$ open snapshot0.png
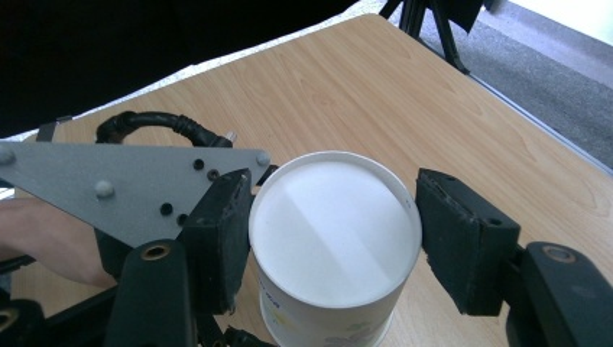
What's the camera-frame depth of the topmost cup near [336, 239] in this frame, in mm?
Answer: 88 millimetres
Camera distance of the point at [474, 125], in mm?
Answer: 394 millimetres
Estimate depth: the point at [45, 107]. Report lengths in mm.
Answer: 1090 millimetres
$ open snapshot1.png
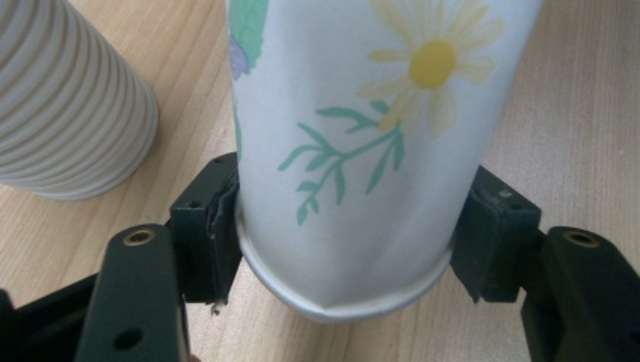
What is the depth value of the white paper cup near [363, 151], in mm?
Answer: 45 millimetres
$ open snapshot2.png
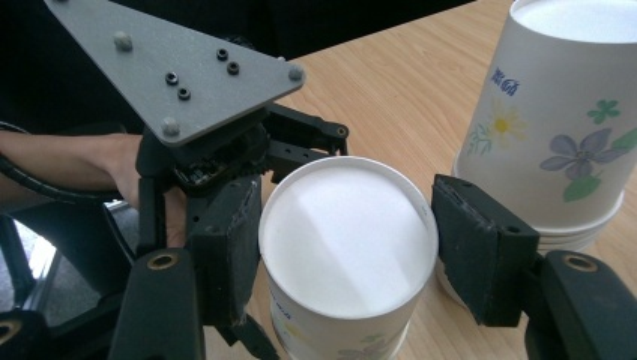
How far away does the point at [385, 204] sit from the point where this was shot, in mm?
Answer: 95 millimetres
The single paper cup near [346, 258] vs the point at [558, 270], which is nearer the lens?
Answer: The point at [558, 270]
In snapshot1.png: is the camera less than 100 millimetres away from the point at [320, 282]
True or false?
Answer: True
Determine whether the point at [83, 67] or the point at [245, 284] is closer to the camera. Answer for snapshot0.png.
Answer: The point at [245, 284]
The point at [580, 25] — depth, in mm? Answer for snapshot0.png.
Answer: 1370 millimetres
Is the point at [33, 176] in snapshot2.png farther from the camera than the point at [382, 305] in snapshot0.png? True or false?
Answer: True
